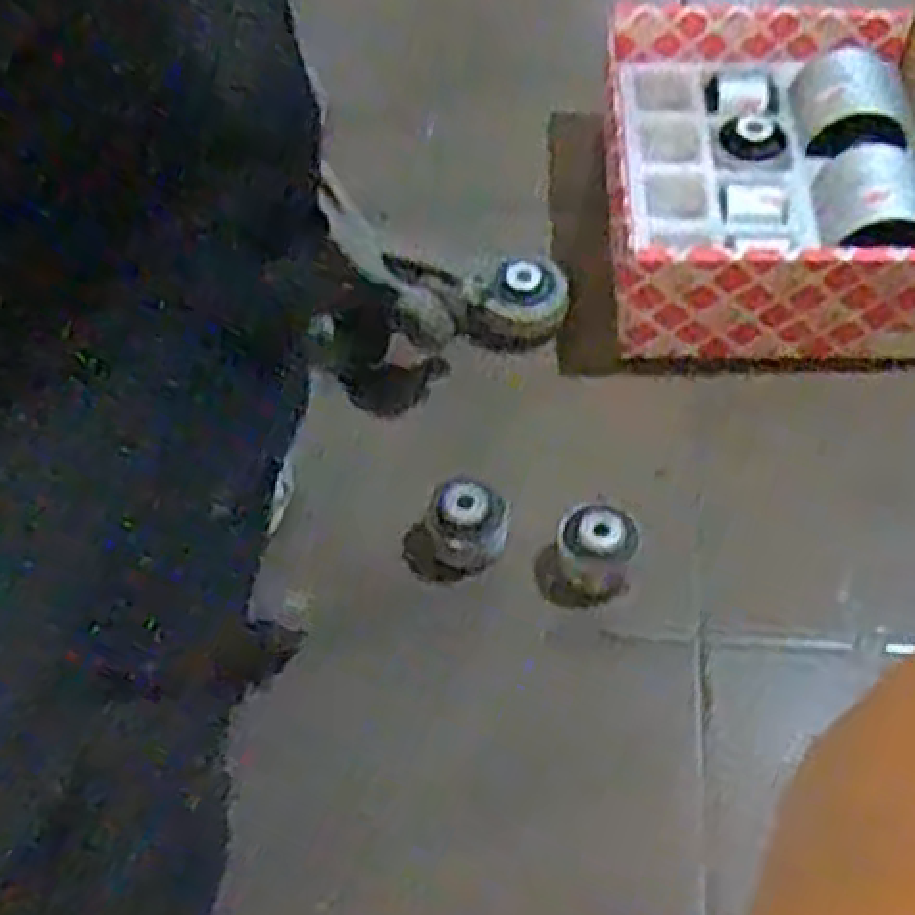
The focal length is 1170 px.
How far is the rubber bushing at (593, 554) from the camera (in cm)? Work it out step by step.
Endpoints: (587, 502), (587, 608)
Actual span ≈ 5.9 cm
Span in pixels = 608 − 502 = 106 px
Depth = focal length × actual span / span in pixels = 1170 × 5.9 / 106 = 65.1 cm
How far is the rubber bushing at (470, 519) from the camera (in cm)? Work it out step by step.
Endpoints: (465, 476), (465, 573)
Actual span ≈ 5.5 cm
Span in pixels = 573 − 476 = 97 px
Depth = focal length × actual span / span in pixels = 1170 × 5.5 / 97 = 66.3 cm
